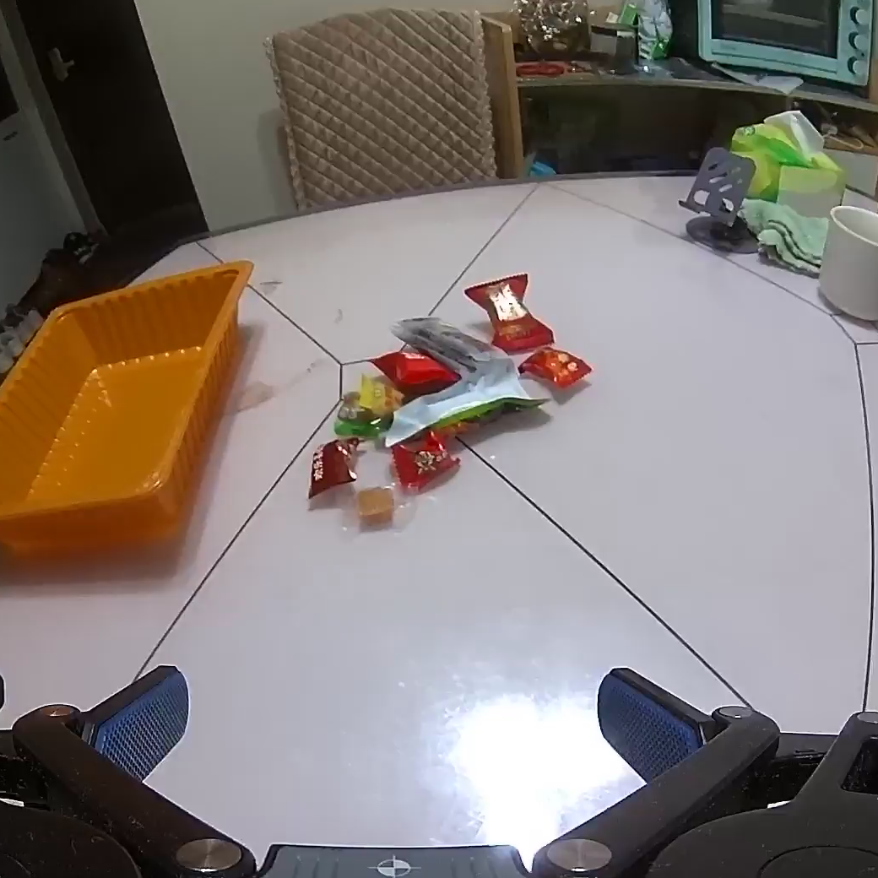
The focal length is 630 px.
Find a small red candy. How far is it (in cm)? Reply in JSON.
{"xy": [518, 332], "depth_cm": 45.6}
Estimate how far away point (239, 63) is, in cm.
115.4
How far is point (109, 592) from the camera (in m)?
0.382
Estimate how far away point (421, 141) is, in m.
1.131
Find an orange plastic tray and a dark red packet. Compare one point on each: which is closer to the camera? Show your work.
Orange plastic tray: pixel (87, 450), depth ≈ 47.9 cm
Dark red packet: pixel (551, 365), depth ≈ 42.0 cm
Compare the depths: 42.0 < 47.9
Closer: dark red packet
